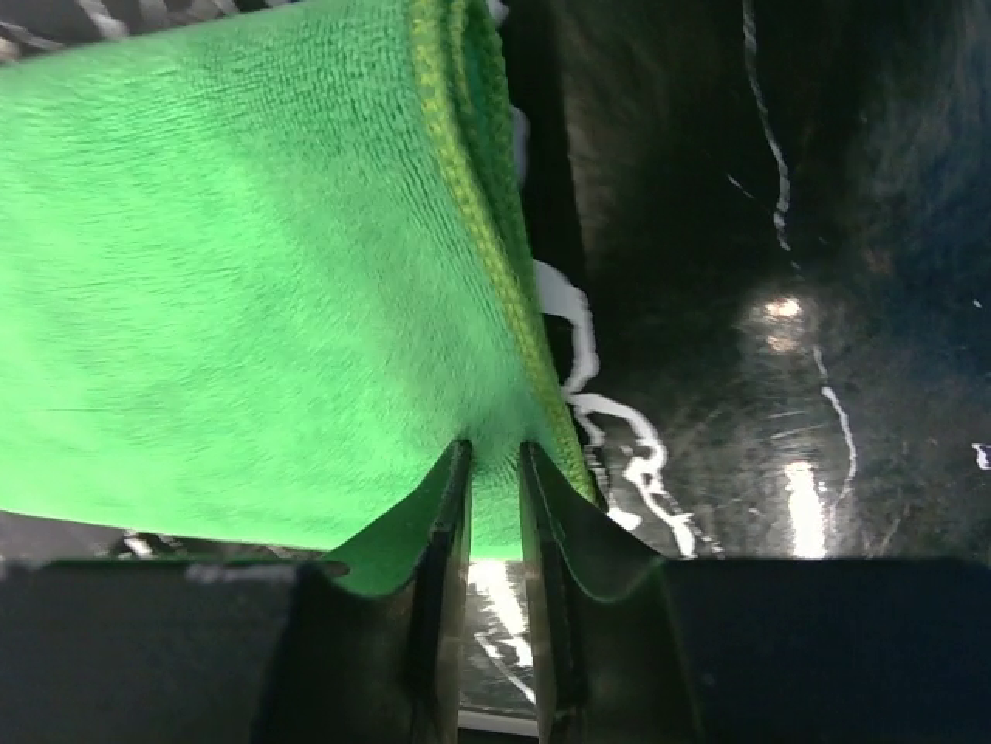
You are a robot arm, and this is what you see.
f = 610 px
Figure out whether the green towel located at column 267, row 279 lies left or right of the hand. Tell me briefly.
Left!
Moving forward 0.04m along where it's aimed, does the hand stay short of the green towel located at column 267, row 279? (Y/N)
N
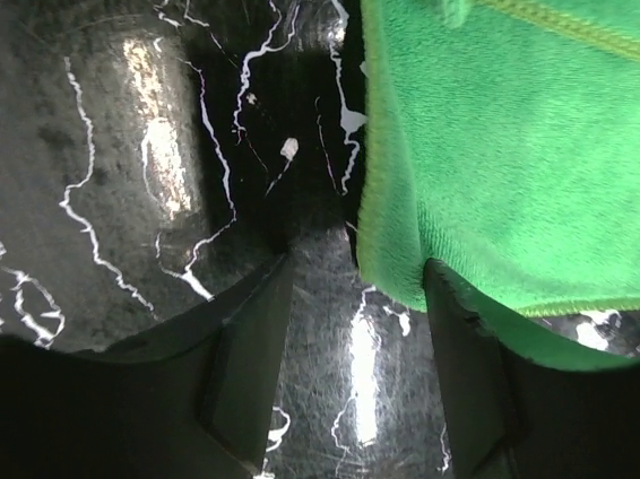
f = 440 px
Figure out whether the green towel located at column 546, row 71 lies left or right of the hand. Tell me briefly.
Right!
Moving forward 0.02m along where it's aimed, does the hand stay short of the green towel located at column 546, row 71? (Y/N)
Y
